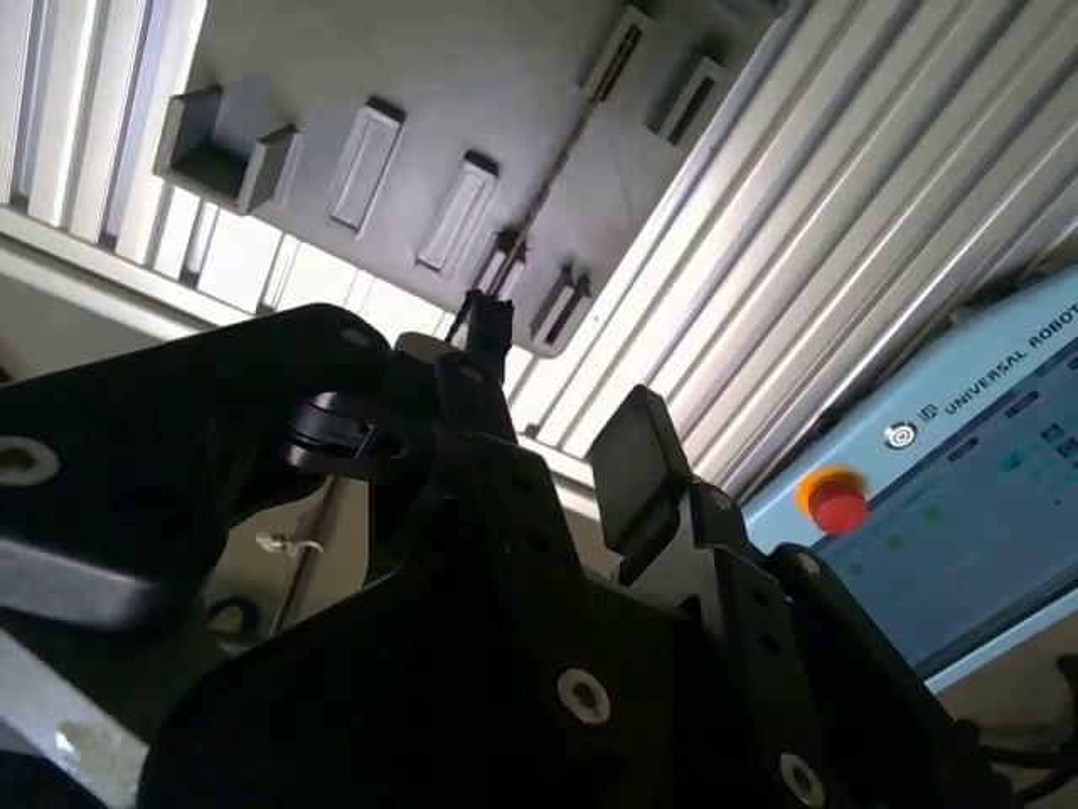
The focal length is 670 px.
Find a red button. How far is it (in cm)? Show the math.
Pixel: (836, 504)
Endpoints: (826, 483), (850, 531)
Apparent size = sqrt((850 - 826)^2 + (531 - 483)^2) = 54 px
Real size ≈ 3.0 cm
Depth = focal length * real size / apparent size = 670 * 3.0 / 54 = 37.2 cm
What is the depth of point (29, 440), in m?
0.064
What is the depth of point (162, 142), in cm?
26.2
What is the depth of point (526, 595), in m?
0.071
